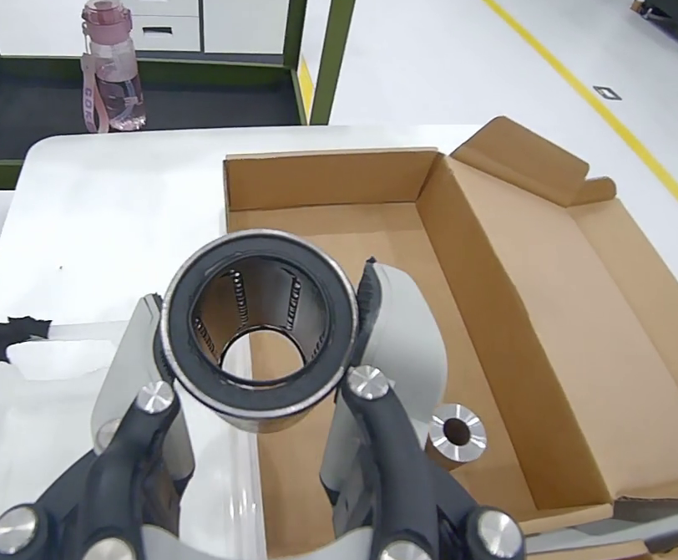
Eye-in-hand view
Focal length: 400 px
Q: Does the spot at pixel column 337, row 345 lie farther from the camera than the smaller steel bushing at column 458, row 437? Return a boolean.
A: false
